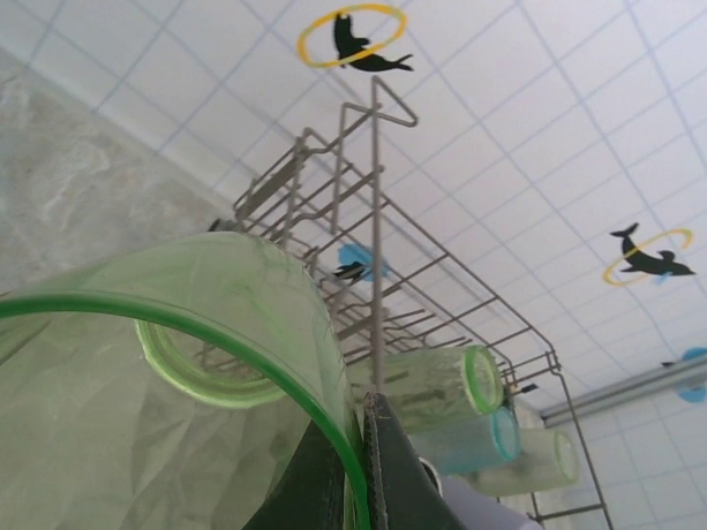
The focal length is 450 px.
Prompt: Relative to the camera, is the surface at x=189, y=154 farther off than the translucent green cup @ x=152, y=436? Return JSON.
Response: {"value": true}

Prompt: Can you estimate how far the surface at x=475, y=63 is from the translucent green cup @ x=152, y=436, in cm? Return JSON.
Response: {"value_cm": 45.4}

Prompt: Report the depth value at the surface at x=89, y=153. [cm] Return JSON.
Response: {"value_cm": 43.3}

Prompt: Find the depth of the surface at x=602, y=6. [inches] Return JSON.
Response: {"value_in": 16.8}

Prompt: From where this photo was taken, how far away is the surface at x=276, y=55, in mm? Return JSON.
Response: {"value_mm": 451}

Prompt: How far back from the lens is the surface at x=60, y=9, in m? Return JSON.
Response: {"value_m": 0.415}

